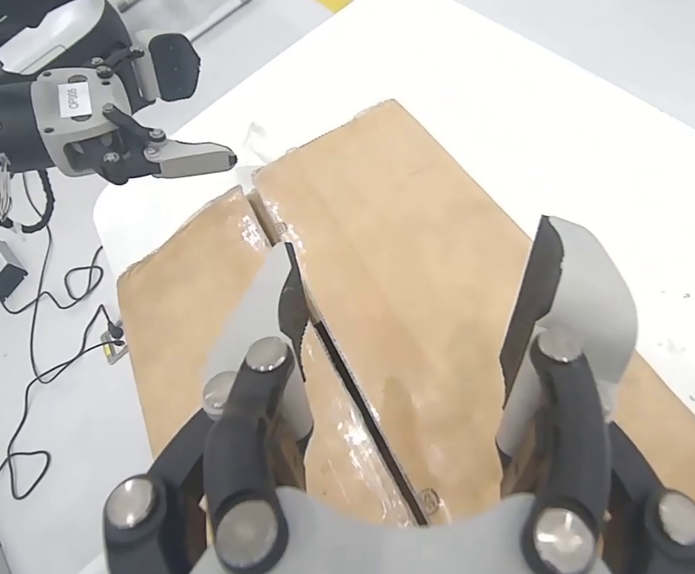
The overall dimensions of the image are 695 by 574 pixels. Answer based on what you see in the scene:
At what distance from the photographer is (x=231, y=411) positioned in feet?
0.28

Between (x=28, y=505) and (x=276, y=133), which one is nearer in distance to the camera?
(x=276, y=133)

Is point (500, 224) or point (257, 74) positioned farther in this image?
point (257, 74)

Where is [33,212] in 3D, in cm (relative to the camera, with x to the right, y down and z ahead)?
(-118.8, -28.2, 169.9)

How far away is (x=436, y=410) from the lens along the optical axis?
0.20 metres

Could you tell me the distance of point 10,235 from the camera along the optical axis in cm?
170.5

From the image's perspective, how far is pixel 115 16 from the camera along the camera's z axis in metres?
1.72

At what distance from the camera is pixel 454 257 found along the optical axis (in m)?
0.22

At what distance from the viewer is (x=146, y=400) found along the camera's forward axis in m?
0.27

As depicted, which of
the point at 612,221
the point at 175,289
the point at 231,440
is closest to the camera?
the point at 231,440

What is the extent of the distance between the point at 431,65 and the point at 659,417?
1.600 feet

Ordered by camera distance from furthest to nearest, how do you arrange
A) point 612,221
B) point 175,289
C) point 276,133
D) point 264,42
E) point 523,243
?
1. point 264,42
2. point 276,133
3. point 612,221
4. point 175,289
5. point 523,243

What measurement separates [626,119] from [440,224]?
309 millimetres

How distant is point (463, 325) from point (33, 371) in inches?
62.61

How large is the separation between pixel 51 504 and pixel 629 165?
152.2cm

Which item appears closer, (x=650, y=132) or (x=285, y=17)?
(x=650, y=132)

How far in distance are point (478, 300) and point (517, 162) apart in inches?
10.57

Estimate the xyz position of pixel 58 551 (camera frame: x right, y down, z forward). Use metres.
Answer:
(-0.730, 0.666, 1.158)

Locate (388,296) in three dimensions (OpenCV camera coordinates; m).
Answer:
(0.020, 0.005, 0.229)

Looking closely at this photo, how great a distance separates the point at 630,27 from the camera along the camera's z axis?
3.552 feet

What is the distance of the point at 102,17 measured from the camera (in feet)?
5.37

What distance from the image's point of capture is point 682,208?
328 millimetres

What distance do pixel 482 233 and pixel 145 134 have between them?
0.23 meters
